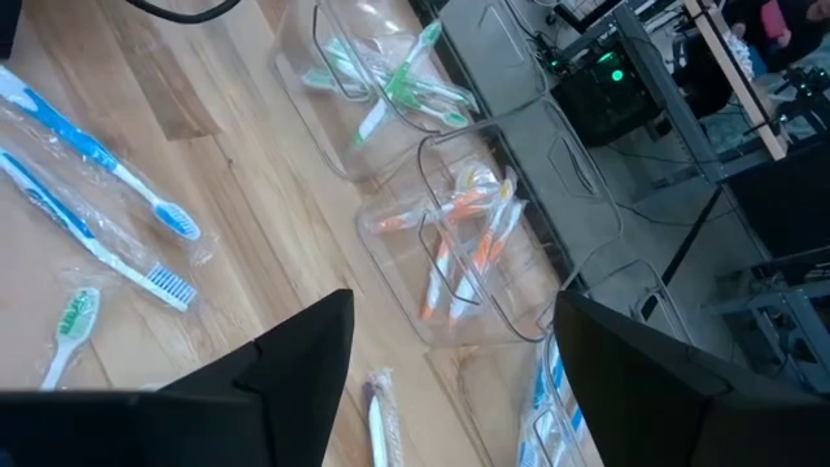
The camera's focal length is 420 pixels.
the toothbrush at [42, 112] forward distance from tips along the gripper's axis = 16.8 cm
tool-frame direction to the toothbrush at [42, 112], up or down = Up
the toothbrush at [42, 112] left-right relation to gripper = Left
